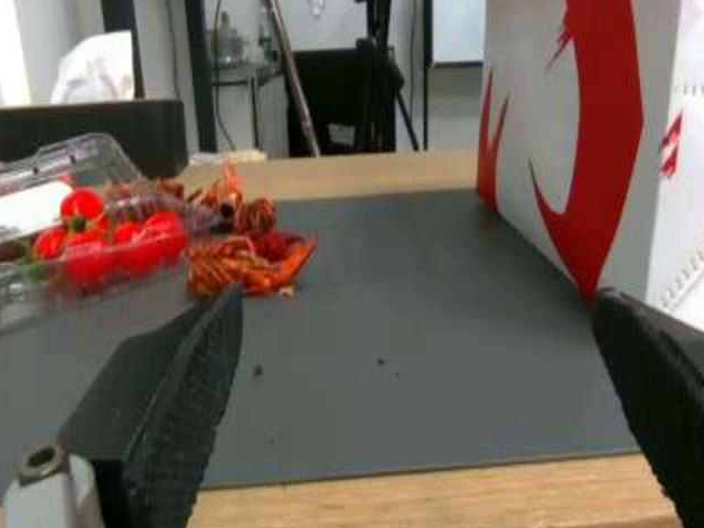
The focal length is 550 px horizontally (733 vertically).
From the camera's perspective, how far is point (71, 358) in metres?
0.311

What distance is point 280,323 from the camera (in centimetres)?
32.8

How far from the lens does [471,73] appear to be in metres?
2.823

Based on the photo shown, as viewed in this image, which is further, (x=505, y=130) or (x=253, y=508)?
(x=505, y=130)

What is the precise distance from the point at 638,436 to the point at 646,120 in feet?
0.600

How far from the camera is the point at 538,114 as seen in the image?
363 millimetres

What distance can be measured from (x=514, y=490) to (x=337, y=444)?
0.073 metres

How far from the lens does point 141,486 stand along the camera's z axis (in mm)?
85

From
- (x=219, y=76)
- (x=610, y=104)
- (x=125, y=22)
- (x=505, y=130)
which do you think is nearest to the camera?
(x=610, y=104)

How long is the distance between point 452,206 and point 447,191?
0.047m

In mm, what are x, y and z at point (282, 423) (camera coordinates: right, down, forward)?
(-31, 54, 241)

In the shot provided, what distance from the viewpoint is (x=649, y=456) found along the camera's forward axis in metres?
0.112

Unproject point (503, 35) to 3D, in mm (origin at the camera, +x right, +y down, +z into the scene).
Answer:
(115, -130, 414)

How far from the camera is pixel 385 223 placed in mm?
498

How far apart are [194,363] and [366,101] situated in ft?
7.254

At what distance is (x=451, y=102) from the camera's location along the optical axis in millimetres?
2865

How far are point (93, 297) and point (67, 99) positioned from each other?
1.551ft

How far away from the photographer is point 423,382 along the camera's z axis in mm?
263

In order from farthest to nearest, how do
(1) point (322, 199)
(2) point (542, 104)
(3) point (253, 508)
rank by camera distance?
(1) point (322, 199) > (2) point (542, 104) > (3) point (253, 508)

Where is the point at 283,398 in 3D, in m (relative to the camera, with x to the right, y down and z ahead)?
(-0.033, 0.049, 0.259)

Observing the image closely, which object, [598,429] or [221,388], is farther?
[598,429]

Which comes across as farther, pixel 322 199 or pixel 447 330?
pixel 322 199

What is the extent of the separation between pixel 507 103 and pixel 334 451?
0.276 metres
